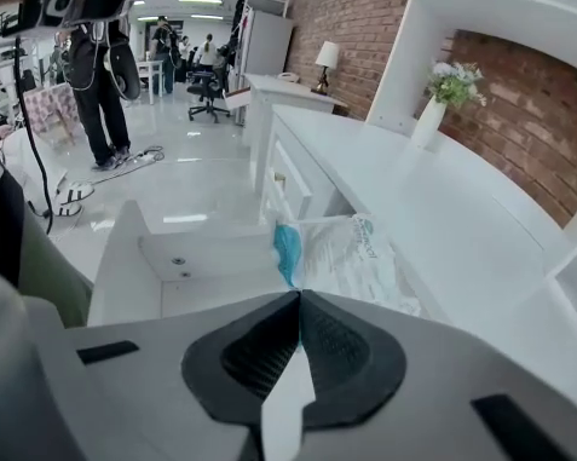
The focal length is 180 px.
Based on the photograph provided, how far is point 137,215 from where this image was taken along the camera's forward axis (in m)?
0.17

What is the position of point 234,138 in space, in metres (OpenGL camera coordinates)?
(-0.674, 1.090, -1.993)

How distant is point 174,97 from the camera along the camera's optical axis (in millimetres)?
2965

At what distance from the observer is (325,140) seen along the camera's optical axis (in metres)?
0.33

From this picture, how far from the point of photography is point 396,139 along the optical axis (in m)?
0.52

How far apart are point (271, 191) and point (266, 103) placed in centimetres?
69.8

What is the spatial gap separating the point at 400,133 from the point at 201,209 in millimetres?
1243

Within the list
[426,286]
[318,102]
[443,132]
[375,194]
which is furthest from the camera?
[318,102]

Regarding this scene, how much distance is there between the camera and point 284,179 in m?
0.44

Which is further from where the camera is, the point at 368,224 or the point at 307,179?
the point at 307,179

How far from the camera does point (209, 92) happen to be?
1984 millimetres

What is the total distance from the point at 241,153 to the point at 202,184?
644 millimetres

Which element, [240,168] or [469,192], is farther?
[240,168]

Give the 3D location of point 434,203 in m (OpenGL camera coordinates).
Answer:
(0.241, 0.037, -0.247)

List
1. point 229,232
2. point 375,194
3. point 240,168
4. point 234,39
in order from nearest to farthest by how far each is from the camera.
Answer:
point 229,232 → point 375,194 → point 240,168 → point 234,39

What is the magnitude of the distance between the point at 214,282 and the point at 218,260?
0.133 feet

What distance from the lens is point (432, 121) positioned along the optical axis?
454 millimetres

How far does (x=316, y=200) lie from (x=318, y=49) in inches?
72.99

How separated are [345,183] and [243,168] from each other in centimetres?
154.5

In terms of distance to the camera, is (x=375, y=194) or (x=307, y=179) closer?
(x=375, y=194)

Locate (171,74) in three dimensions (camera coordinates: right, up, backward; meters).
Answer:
(-2.637, 3.237, -2.736)

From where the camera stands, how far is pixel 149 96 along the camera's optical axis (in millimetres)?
2809

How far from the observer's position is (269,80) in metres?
1.27
